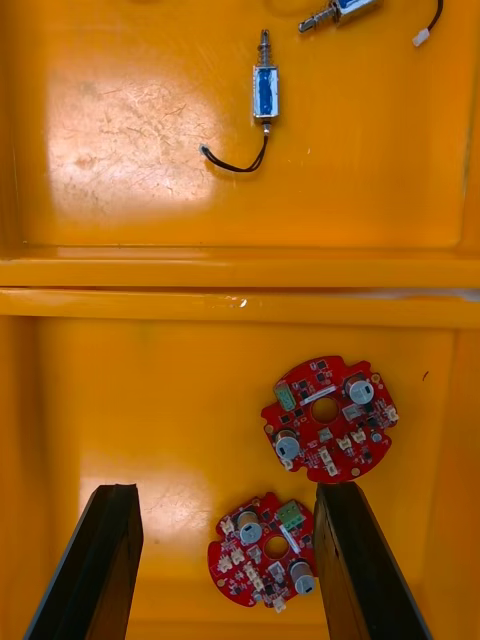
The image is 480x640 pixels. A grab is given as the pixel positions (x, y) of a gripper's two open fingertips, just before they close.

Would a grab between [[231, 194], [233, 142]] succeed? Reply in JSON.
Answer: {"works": true}

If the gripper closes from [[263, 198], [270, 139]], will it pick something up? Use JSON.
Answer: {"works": false, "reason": "slips"}

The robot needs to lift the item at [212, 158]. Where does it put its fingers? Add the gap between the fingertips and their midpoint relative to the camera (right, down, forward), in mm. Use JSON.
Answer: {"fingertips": [[218, 197], [231, 135]], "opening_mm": 39, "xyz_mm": [-3, -92, 252]}

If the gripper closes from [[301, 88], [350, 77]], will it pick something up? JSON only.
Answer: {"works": false, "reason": "misses"}

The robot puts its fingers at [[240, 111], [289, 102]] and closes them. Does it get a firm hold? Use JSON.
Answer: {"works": true}

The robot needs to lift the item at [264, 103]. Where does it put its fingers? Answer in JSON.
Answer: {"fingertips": [[235, 86], [292, 82]]}

